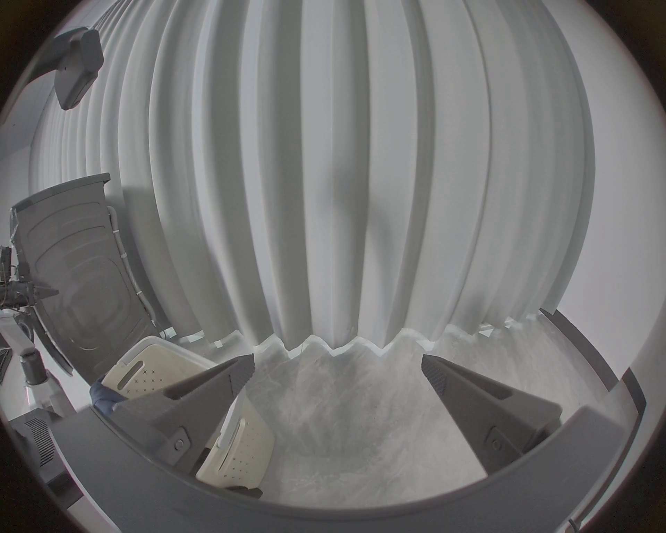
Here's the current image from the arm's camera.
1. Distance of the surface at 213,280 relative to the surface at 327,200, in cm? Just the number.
56.9
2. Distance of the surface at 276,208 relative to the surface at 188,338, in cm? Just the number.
85.0
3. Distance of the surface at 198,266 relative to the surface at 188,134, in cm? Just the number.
49.8
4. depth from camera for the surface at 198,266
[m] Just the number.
0.612
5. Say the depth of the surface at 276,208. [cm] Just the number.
49.0
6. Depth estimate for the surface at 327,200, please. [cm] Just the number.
49.0
